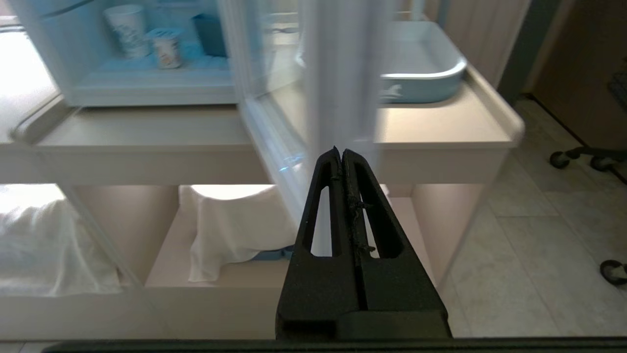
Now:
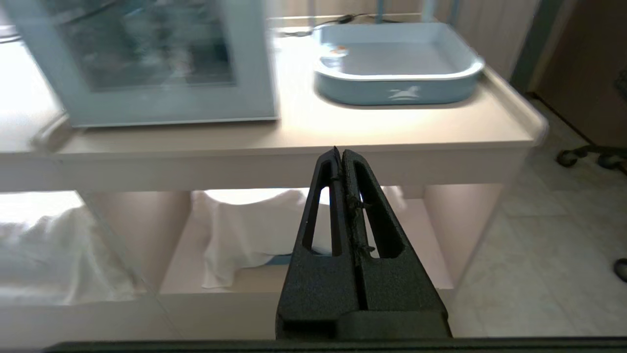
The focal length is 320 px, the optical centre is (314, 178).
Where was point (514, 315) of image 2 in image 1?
[500, 315]
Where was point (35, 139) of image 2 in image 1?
[13, 131]
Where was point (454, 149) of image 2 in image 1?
[433, 148]
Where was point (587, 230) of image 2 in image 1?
[576, 232]
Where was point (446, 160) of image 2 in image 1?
[425, 159]
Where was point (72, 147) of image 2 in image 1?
[54, 139]
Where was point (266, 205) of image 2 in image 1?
[251, 201]
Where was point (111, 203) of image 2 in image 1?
[95, 196]
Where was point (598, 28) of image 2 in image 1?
[594, 30]
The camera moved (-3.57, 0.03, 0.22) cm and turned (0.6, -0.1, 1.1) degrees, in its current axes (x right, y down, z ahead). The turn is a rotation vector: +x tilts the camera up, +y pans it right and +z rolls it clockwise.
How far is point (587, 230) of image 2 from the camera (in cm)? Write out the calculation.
Match in image 1: (576, 232)
Lens distortion: small
With the camera's turn undone = (576, 232) rotated by (-0.6, 0.1, -1.1) degrees = (578, 230)
Disparity in x = 578 - 587 = -9 px, too small to triangulate
Depth ~ 146.9 cm
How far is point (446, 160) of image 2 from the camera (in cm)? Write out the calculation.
Match in image 1: (425, 159)
Lens distortion: small
With the camera's turn undone = (425, 159) rotated by (-0.6, 0.1, -1.1) degrees = (425, 160)
Disparity in x = 425 - 446 = -21 px
Pixels from centre = 425 - 314 = 111 px
Depth = (focal length * move right - pixels from centre * move ahead) / disparity = (320 * (-3.57) - 111 * 0.22) / (-21) = (-1142.4 - 24.42) / (-21) = -1166.82 / (-21) = 55.6 cm
